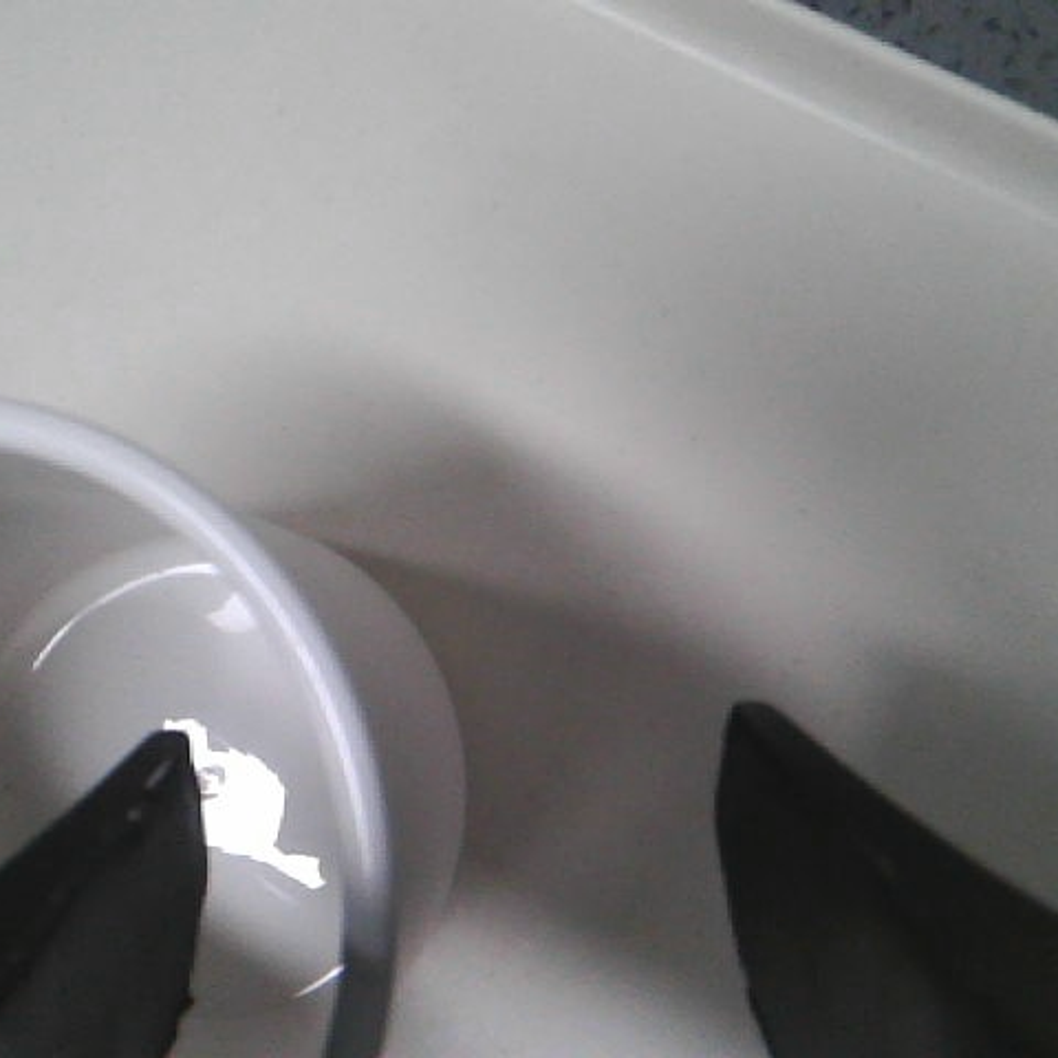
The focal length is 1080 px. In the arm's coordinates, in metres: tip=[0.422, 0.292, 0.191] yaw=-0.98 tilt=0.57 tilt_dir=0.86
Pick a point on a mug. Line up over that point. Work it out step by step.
Mug: at (283, 596)
Where the gripper would land: (540, 769)
Error right in the image ≈ -0.014 m
Error up in the image ≈ 0.020 m
Image right, in the arm's axes = (cos(yaw), sin(yaw)) = (cos(-0.98), sin(-0.98)) = (0.557, -0.830)
Image up, in the arm's axes = (-sin(yaw), cos(yaw)) = (0.830, 0.557)
Move = error right × image right + error up × image up = -0.014 × (0.557, -0.830) + 0.020 × (0.830, 0.557) = (0.009, 0.023) m
New position = tip + move = (0.422, 0.292) + (0.009, 0.023) = (0.431, 0.315) m
Distance to move = √(0.009² + 0.023²) = 0.025 m
Lined up before the move (within 0.02 m)? 0.025 ≥ 0.02, so no
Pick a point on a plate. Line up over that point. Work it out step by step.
Plate: at (633, 267)
Where the gripper would land: (540, 769)
Error right in the image ≈ 0.019 m
Error up in the image ≈ 0.082 m
Image right, in the arm's axes = (cos(yaw), sin(yaw)) = (cos(-0.98), sin(-0.98)) = (0.557, -0.830)
Image up, in the arm's axes = (-sin(yaw), cos(yaw)) = (0.830, 0.557)
Move = error right × image right + error up × image up = 0.019 × (0.557, -0.830) + 0.082 × (0.830, 0.557) = (0.079, 0.030) m
New position = tip + move = (0.422, 0.292) + (0.079, 0.030) = (0.501, 0.322) m
Distance to move = √(0.079² + 0.030²) = 0.085 m
Lined up before the move (within 0.02 m)? 0.085 ≥ 0.02, so no
